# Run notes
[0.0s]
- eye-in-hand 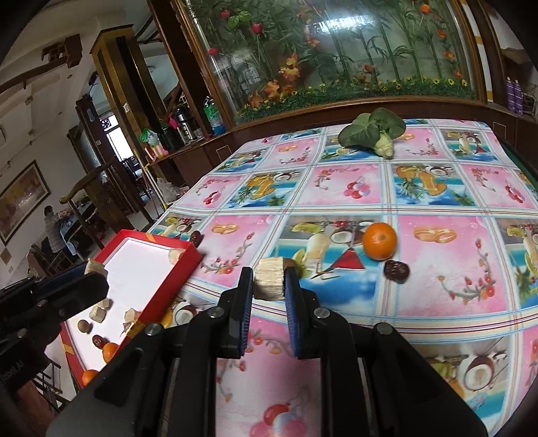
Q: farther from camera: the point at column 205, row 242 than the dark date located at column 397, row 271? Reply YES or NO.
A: YES
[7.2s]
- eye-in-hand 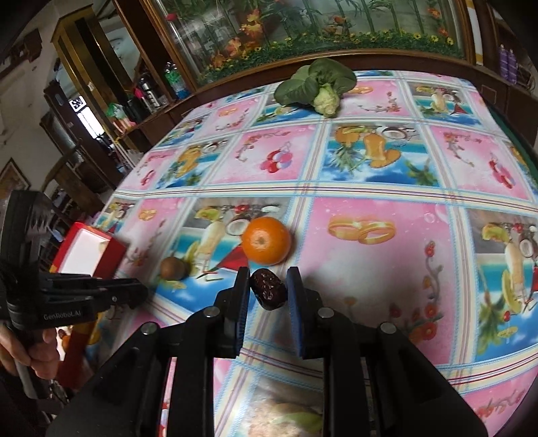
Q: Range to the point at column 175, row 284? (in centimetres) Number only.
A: 18.0
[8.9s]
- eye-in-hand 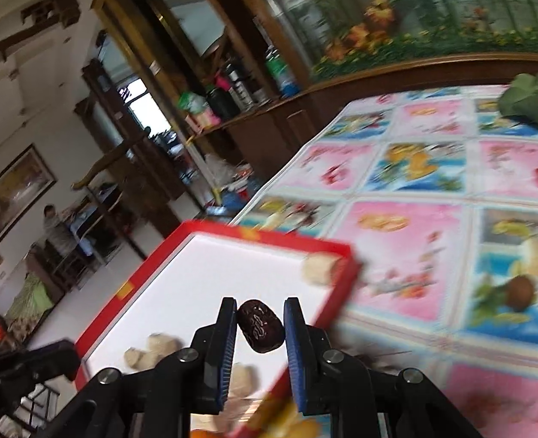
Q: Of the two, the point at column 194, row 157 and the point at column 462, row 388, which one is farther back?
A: point at column 194, row 157
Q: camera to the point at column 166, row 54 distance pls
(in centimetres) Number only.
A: 173.5
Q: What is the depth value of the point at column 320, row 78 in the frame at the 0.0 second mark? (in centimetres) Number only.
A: 102.7
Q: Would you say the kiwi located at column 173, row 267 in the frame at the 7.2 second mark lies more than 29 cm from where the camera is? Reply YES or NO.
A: NO
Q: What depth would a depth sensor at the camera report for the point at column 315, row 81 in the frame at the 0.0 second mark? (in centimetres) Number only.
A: 105.0
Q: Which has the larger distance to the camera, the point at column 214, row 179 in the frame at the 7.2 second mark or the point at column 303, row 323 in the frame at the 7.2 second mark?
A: point at column 214, row 179 in the frame at the 7.2 second mark
